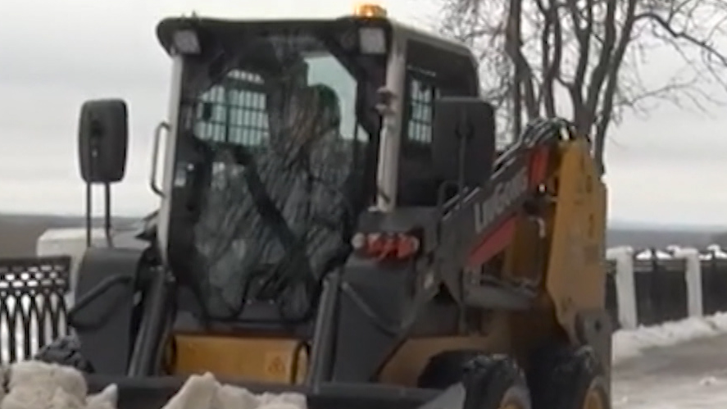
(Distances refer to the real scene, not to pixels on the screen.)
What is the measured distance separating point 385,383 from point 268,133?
1.51 meters

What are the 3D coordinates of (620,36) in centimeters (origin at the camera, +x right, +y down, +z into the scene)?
(342, -223, 2407)

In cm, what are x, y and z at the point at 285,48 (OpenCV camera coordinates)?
(-39, -79, 914)

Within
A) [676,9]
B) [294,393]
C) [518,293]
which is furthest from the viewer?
[676,9]

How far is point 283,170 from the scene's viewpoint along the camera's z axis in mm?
9060

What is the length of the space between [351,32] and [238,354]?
169 cm

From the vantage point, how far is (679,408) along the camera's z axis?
1686 centimetres

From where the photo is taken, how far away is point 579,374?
9803 millimetres

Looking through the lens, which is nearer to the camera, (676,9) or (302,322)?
(302,322)

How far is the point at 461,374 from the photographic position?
848cm

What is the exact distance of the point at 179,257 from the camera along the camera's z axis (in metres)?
9.02

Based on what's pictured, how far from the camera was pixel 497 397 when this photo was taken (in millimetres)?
8503

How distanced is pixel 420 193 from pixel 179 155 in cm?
123

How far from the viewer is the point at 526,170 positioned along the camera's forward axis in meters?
9.81

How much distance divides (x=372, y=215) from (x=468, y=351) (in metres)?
0.85

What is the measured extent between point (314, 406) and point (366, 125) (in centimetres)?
162

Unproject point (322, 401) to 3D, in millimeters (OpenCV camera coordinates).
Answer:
(-180, 864, 8010)

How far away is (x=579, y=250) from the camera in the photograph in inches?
411

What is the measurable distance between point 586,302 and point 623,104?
16.3 m

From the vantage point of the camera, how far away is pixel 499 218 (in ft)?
30.9

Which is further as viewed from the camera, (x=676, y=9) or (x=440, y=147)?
(x=676, y=9)

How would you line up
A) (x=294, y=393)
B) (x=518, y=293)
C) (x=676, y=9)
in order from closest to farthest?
(x=294, y=393) → (x=518, y=293) → (x=676, y=9)

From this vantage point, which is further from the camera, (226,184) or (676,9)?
(676,9)
